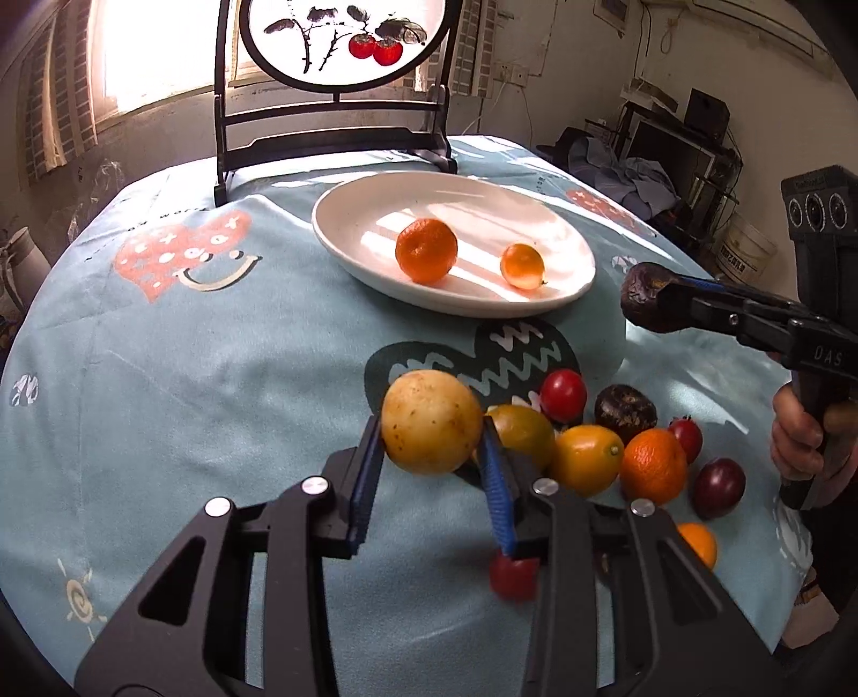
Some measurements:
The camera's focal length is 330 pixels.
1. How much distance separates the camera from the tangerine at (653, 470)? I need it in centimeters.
12.9 centimeters
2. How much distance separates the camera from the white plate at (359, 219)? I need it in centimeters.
29.9 centimeters
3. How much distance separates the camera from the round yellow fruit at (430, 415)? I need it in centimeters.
10.2 centimeters
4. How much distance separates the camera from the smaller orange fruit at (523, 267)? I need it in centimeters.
23.8 centimeters
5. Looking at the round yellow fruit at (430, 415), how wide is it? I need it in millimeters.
34 millimeters
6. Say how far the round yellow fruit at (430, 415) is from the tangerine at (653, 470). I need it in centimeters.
12.3 centimeters
